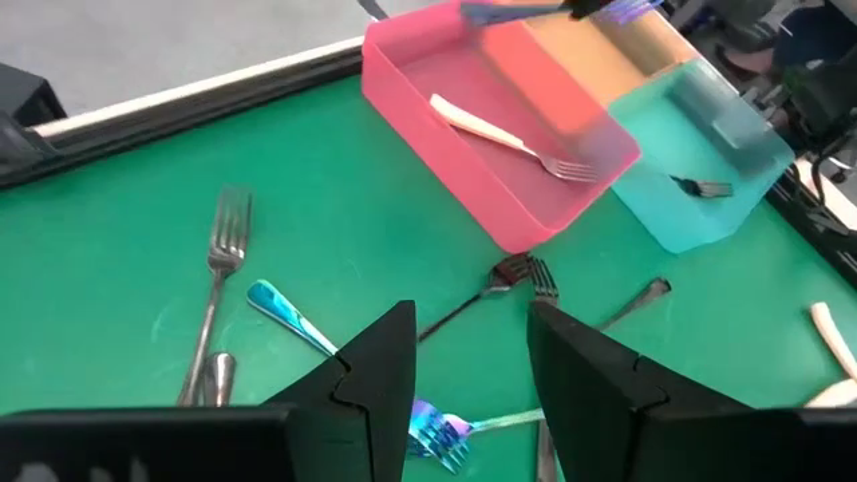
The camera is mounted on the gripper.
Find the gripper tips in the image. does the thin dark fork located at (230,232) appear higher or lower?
higher
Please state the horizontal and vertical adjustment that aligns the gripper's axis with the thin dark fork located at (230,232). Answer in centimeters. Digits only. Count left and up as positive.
(16.5, -4.8)
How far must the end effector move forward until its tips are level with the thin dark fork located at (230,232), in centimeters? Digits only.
21.7
